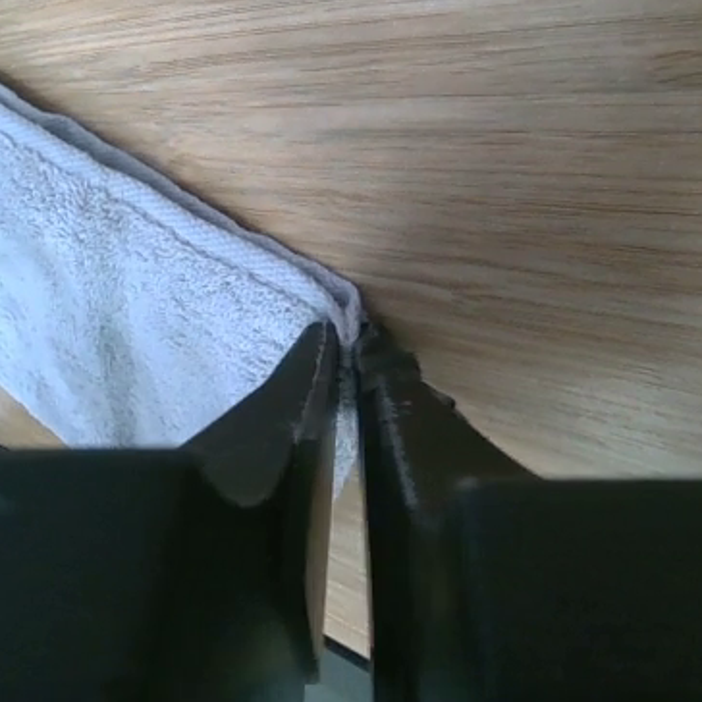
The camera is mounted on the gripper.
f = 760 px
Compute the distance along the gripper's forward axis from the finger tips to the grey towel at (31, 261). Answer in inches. 2.3 inches
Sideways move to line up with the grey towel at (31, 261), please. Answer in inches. 3.7 inches left
